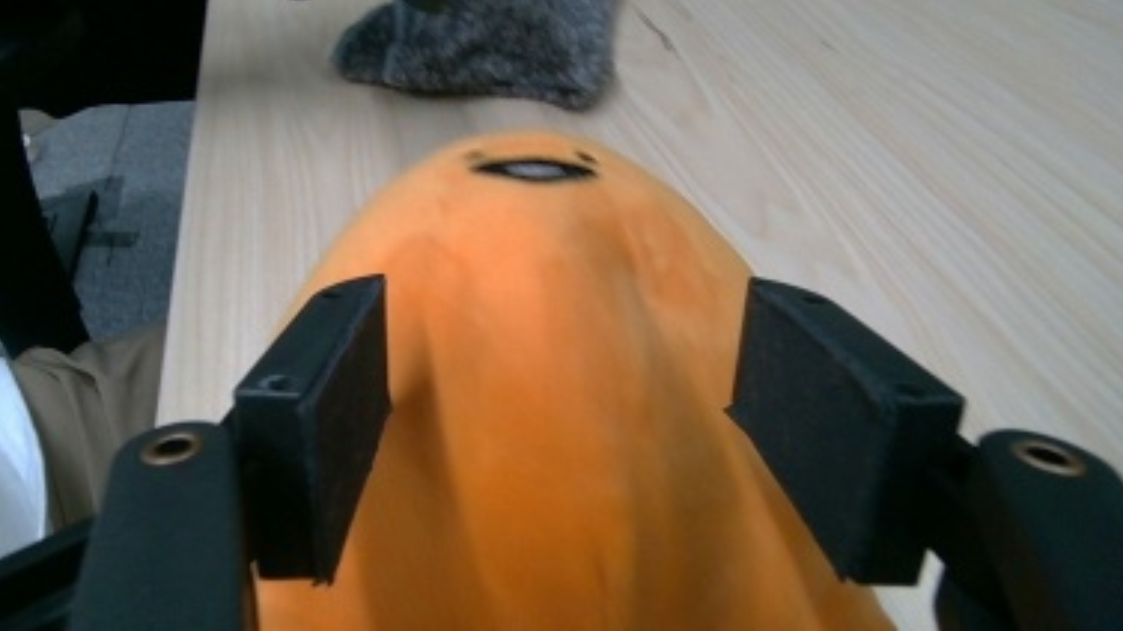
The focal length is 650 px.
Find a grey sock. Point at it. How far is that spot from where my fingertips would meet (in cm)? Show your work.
Where the fingertips would meet: at (551, 323), depth ≈ 11.2 cm
Grey sock: at (495, 19), depth ≈ 32.8 cm
Forward = object depth − fingertip depth = 32.8 − 11.2 = 21.6 cm
Right of the fingertips ≈ -1.0 cm
Down from the fingertips ≈ -13.9 cm
Distance = √(forward² + right² + down²) = √(21.6² + (-1.0)² + (-13.9)²) = 25.7 cm
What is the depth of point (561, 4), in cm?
34.5
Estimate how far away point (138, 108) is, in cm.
158.7
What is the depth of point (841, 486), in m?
0.075
